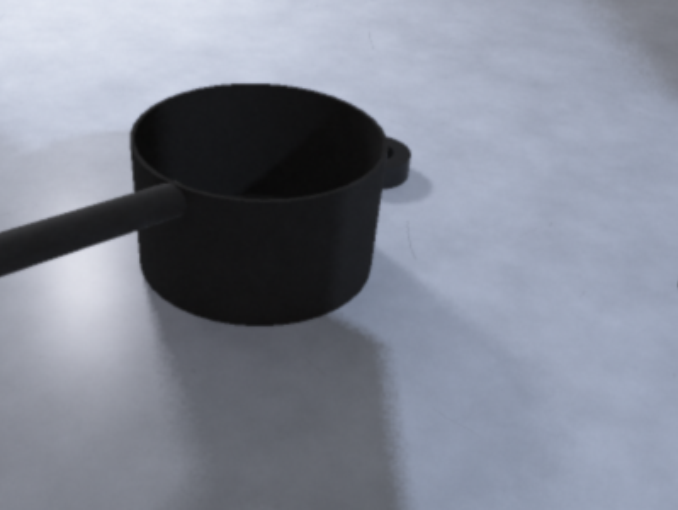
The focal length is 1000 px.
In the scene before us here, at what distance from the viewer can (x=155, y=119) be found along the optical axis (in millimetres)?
691

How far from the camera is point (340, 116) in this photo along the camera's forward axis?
2.361ft

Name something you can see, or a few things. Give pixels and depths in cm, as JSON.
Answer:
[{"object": "pot", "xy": [223, 235], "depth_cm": 60.6}]

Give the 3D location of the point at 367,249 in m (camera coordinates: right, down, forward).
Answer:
(0.019, -0.004, 0.670)

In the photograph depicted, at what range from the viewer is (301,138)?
746 mm

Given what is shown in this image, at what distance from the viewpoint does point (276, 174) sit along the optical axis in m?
0.77

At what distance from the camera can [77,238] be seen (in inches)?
20.94

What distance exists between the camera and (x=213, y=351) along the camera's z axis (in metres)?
0.62

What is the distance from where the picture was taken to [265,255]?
0.61 meters

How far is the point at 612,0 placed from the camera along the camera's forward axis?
4.035 feet

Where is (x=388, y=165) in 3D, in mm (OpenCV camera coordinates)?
(39, -71, 799)
